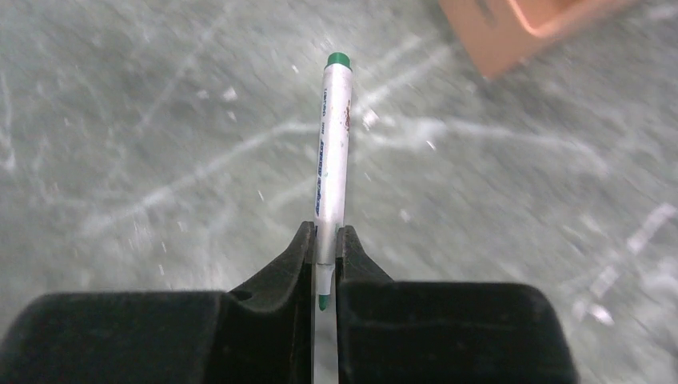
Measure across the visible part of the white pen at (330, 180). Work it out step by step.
Actual span ~ 1.2 cm
Edge pixels: (317, 180), (345, 182)
Span in the image = sqrt((345 - 317)**2 + (182 - 180)**2) = 28 px
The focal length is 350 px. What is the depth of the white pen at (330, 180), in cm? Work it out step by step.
Depth = focal length * actual span / span in the image = 350 * 1.2 / 28 = 15.0 cm
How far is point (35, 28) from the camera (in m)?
0.16
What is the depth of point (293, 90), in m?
0.17
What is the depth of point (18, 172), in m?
0.16
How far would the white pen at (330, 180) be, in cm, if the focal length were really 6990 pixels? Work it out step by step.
Depth = focal length * actual span / span in the image = 6990 * 1.2 / 28 = 299.6 cm
